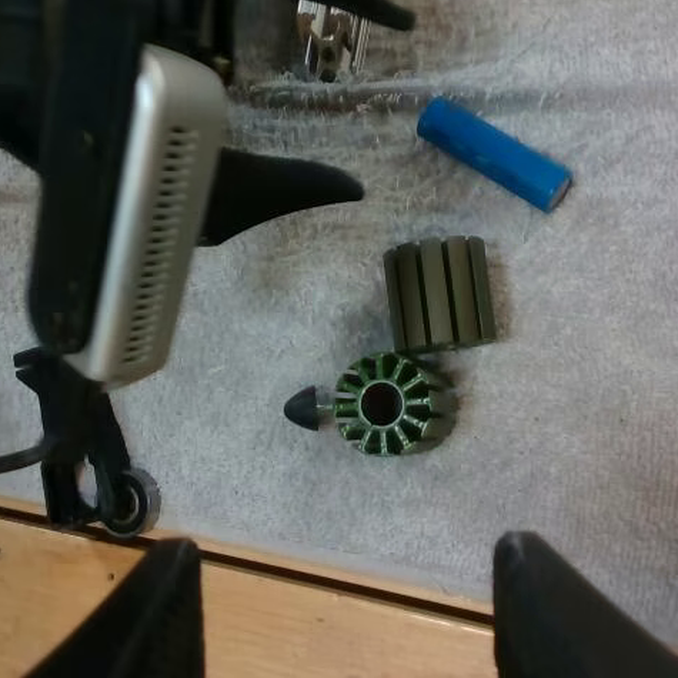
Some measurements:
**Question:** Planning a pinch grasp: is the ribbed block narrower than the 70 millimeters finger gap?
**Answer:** Yes.

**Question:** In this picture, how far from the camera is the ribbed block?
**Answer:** 325 millimeters.

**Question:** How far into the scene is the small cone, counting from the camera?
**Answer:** 371 millimeters.

